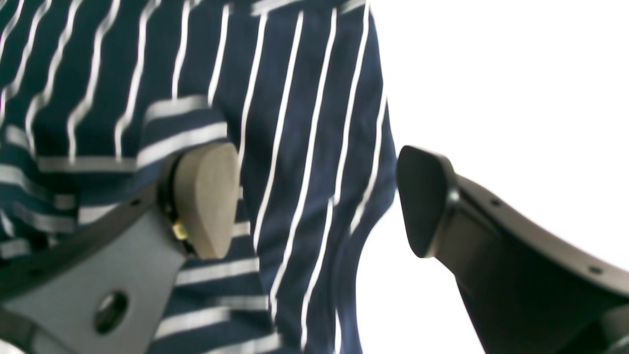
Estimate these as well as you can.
Seen from the camera, of point <334, 20> and point <593, 215> the further one is point <593, 215>.
Point <515, 45> is at a depth of twenty-five centimetres.
Point <430, 248> lies at roughly eight centimetres from the camera.
The real-world distance between point <334, 20> and point <430, 248> is approximately twenty centimetres.
Point <436, 125> lies at a distance from point <291, 228> of about fifteen centimetres.
Seen from the camera, point <436, 125> lies at a depth of twenty-three centimetres.
